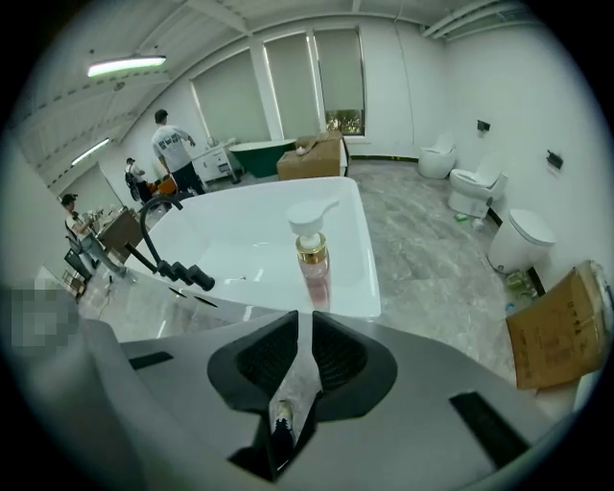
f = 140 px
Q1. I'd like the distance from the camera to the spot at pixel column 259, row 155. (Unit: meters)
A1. It's roughly 2.13 m from the lens.

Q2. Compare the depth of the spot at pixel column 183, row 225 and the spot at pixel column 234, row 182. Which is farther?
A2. The spot at pixel column 234, row 182 is the farther one.

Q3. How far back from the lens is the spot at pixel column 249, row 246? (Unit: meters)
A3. Looks like 1.06 m.

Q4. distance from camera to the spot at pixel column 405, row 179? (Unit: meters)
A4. Estimated at 1.76 m.

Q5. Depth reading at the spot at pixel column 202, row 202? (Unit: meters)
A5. Maybe 0.96 m.

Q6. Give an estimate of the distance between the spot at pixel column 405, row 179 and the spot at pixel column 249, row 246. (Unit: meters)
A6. Just about 2.19 m.

